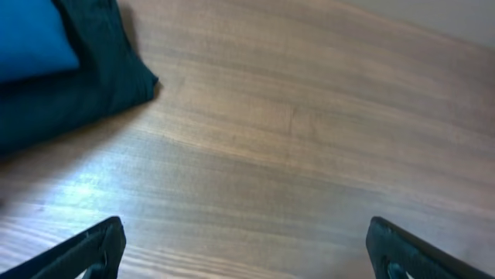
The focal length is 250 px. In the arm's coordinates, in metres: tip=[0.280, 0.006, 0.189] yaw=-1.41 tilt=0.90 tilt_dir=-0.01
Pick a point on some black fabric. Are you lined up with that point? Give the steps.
Black fabric: at (54, 103)
Spot straight below the gripper: (209, 245)
Error right in the image ≈ -0.163 m
Error up in the image ≈ 0.124 m
Image right, in the arm's axes = (cos(yaw), sin(yaw)) = (cos(-1.41), sin(-1.41)) = (0.160, -0.987)
Image up, in the arm's axes = (-sin(yaw), cos(yaw)) = (0.987, 0.160)
Move = error right · image right + error up · image up = -0.163 · (0.160, -0.987) + 0.124 · (0.987, 0.160) = (0.096, 0.181) m
Goal = tip + move = (0.280, 0.006) + (0.096, 0.181) = (0.376, 0.187) m
Length of the move = √(0.096² + 0.181²) = 0.205 m
Lined up (within 0.02 m)? 0.205 ≥ 0.02, so no
